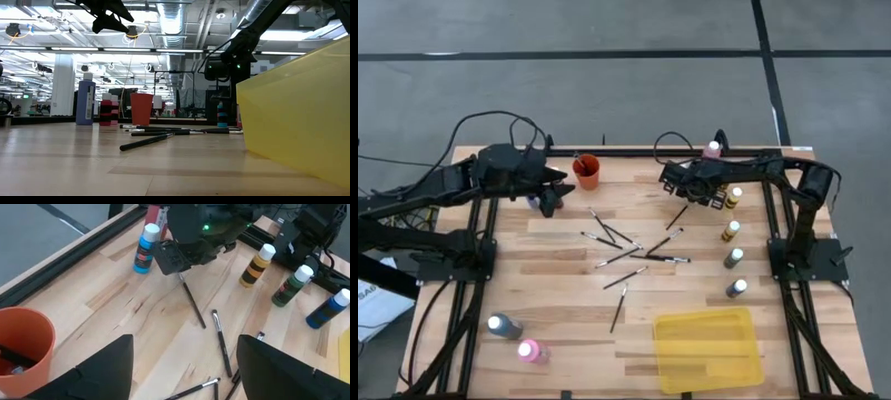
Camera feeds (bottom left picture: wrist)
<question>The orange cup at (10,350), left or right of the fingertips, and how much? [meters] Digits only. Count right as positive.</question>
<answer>-0.188</answer>
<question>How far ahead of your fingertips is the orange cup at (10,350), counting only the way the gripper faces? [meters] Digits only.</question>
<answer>0.163</answer>
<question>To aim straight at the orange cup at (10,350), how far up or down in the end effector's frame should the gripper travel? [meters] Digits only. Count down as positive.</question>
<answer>0.104</answer>
